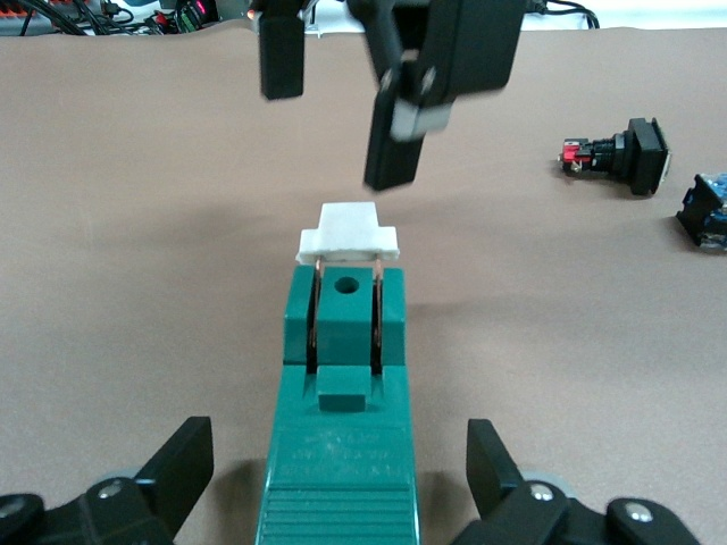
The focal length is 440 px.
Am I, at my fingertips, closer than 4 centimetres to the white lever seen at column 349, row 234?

Nope.

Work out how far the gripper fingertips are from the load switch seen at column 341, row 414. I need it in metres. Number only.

0.033

